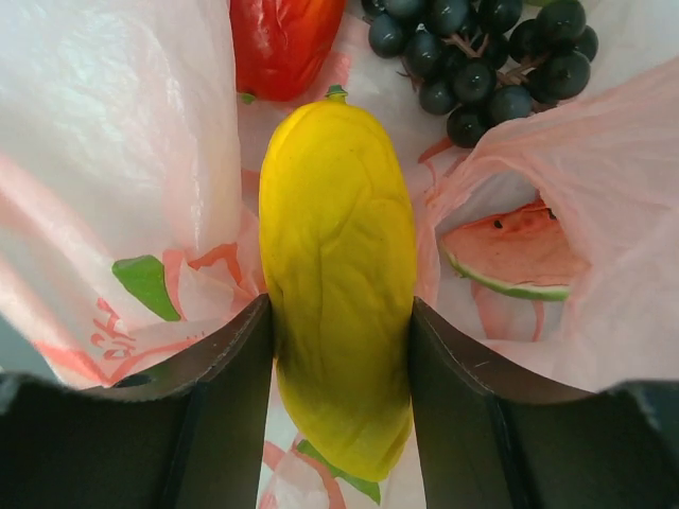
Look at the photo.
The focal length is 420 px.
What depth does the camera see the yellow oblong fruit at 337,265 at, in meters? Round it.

That's 0.11 m.

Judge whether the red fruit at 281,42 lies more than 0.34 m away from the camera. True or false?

false

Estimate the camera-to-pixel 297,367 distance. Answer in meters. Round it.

Pixel 297,367 sits about 0.13 m away.

